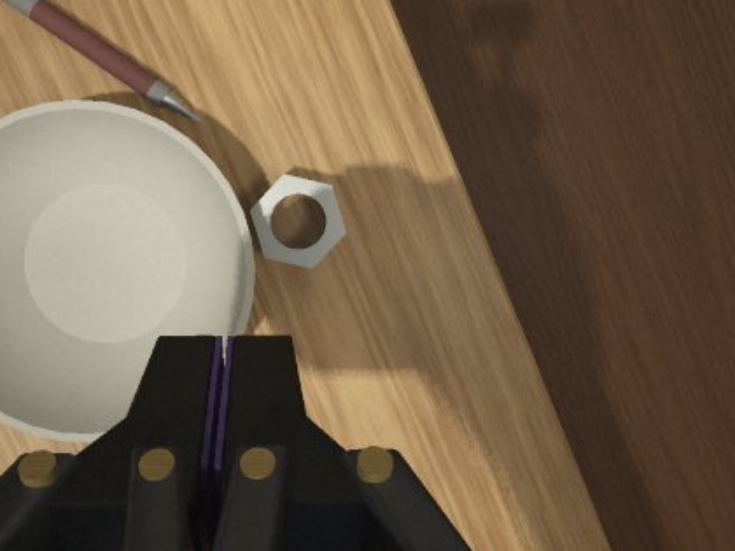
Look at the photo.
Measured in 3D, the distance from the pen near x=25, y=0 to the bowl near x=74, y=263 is 10.0 cm.
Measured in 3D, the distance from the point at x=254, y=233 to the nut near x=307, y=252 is 2.7 cm.
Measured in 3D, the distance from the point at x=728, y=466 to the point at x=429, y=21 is 82.6 cm.
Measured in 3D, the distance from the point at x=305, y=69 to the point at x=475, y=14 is 81.2 cm.
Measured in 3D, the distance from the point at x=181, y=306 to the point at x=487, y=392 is 12.9 cm.
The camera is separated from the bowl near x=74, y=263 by 25.4 cm.
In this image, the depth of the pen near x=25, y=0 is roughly 23.4 cm.
